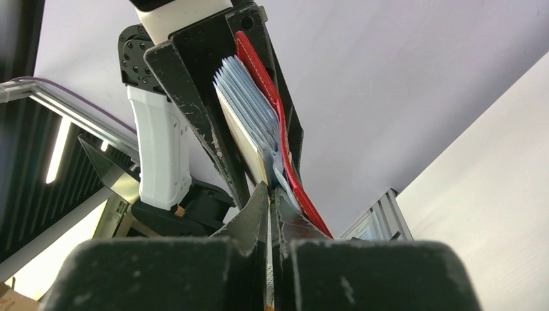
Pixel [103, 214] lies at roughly 499.4cm from the camera.
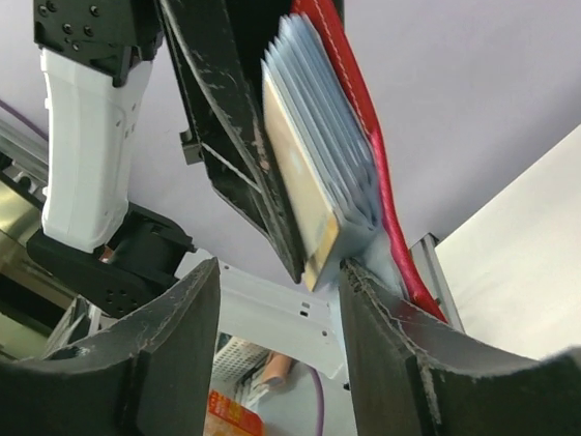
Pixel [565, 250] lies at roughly 49.6cm from the camera.
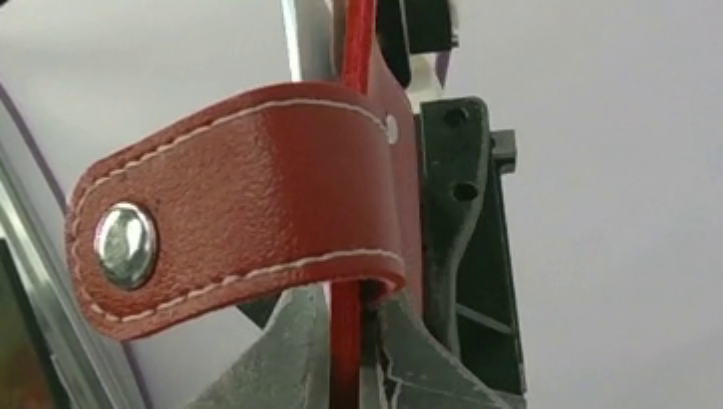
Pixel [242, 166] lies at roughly 10.7cm from the camera.
